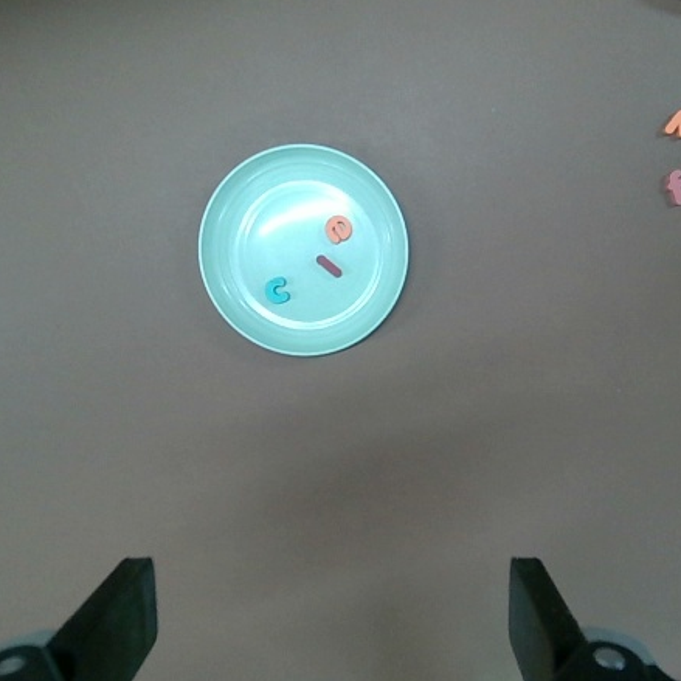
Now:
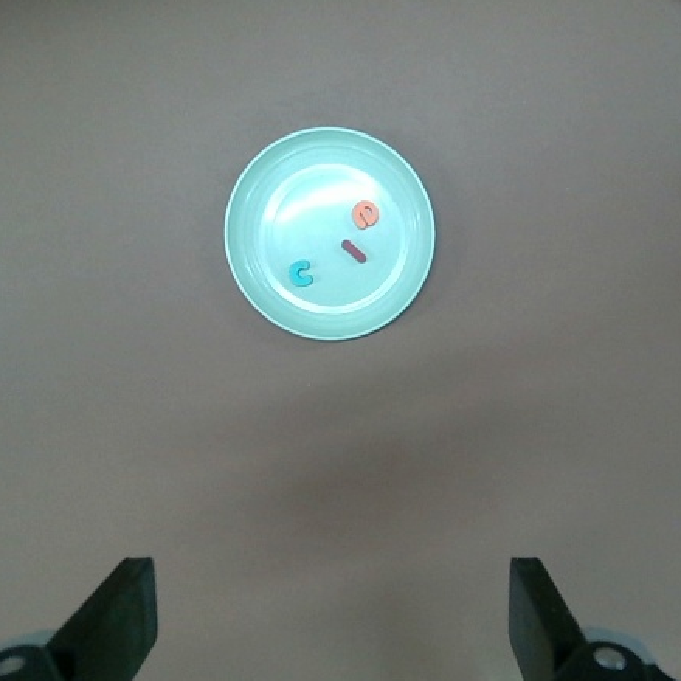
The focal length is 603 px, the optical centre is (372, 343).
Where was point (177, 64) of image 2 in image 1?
[145, 88]
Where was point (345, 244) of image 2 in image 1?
[319, 259]
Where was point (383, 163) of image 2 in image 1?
[354, 177]
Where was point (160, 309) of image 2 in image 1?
[139, 331]
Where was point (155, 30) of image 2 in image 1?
[122, 55]
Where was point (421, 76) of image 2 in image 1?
[388, 89]
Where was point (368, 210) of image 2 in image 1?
[341, 224]
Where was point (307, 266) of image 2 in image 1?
[283, 282]
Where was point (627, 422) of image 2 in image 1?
[612, 425]
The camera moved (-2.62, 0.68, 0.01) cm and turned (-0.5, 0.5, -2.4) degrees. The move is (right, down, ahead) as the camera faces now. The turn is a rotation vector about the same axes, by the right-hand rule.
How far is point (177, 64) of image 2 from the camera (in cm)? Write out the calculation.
Match in image 1: (145, 88)
Lens distortion: small
With the camera's turn undone = (145, 88) rotated by (0.5, -0.5, 2.4) degrees = (149, 71)
Shift in x = 149 - 177 = -28 px
Pixels from centre = 149 - 372 = -223 px
Depth = (focal length * move right - pixels from centre * move ahead) / shift = (603 * (-2.62) - (-223) * 0.01) / (-28) = (-1579.86 - (-2.23)) / (-28) = -1577.63 / (-28) = 56.3 cm
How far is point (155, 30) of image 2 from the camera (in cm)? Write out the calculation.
Match in image 1: (122, 55)
Lens distortion: small
With the camera's turn undone = (122, 55) rotated by (0.5, -0.5, 2.4) degrees = (127, 37)
Shift in x = 127 - 155 = -28 px
Pixels from centre = 127 - 372 = -245 px
Depth = (focal length * move right - pixels from centre * move ahead) / shift = (603 * (-2.62) - (-245) * 0.01) / (-28) = (-1579.86 - (-2.45)) / (-28) = -1577.41 / (-28) = 56.3 cm
